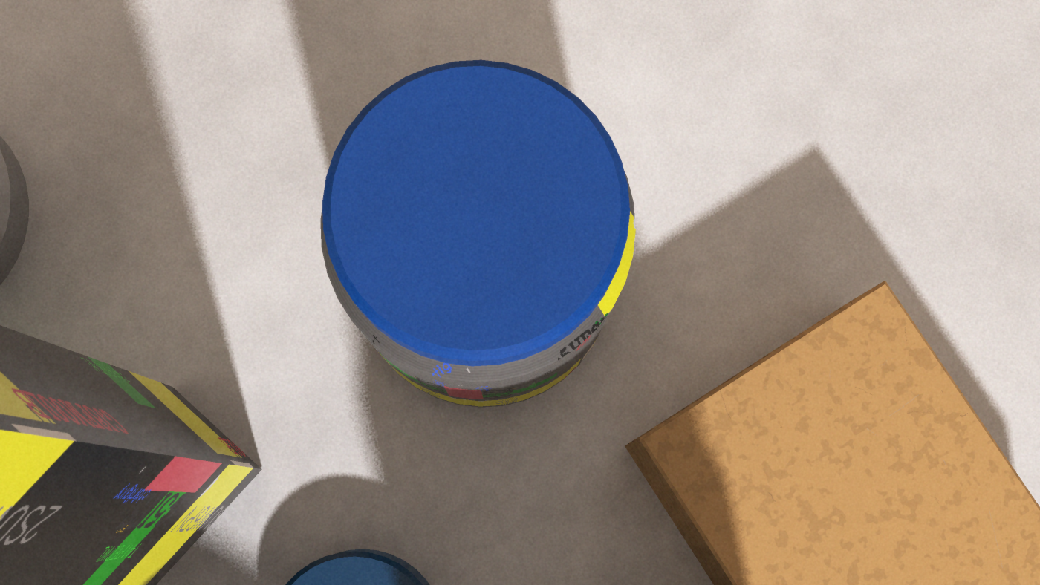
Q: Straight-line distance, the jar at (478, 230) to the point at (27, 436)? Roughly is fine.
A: 12 cm.
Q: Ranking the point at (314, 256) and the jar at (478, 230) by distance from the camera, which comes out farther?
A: The point at (314, 256).
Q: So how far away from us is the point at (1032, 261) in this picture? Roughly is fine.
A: 39 cm.
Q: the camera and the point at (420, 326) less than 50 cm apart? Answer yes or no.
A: Yes.
